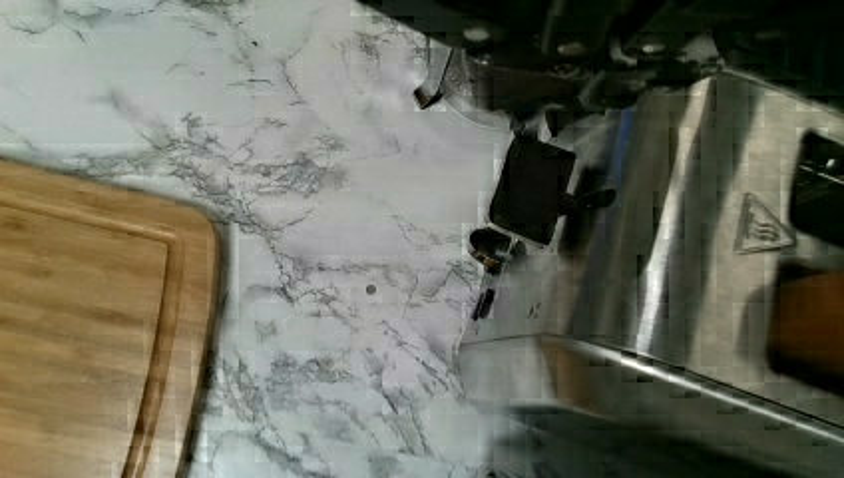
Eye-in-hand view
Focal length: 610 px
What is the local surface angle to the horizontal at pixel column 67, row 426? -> 1°.
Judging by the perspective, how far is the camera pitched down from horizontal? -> 76°.
